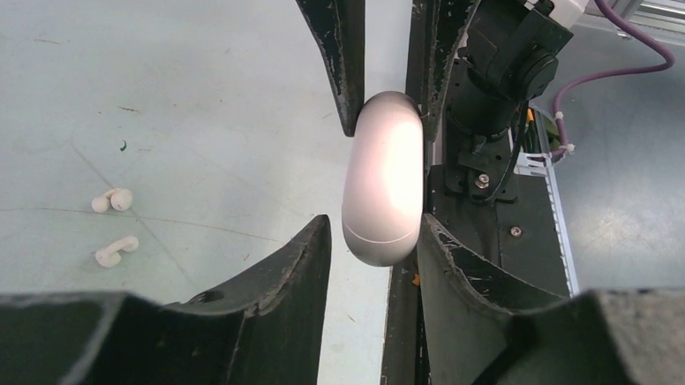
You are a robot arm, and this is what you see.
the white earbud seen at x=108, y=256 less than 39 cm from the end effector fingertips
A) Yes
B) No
A) Yes
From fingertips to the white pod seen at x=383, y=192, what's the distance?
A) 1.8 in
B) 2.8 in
A) 1.8 in
